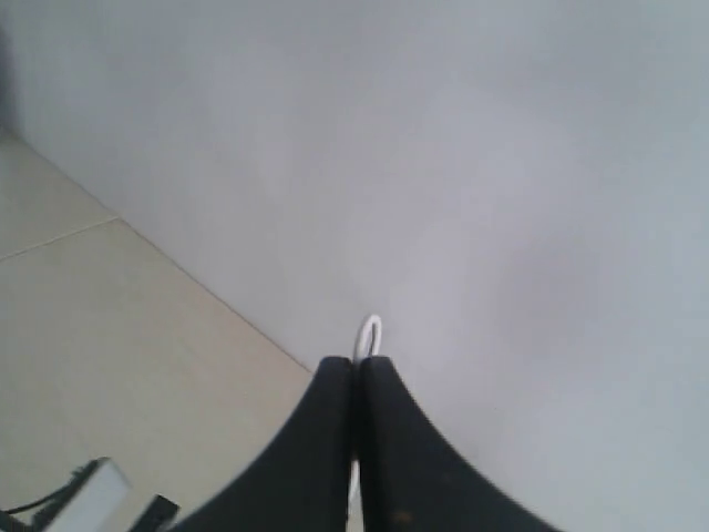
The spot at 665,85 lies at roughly 392 mm from the camera.
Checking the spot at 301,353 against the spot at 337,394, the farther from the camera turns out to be the spot at 301,353.
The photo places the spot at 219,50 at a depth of 682 mm.
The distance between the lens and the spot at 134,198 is 970 mm.
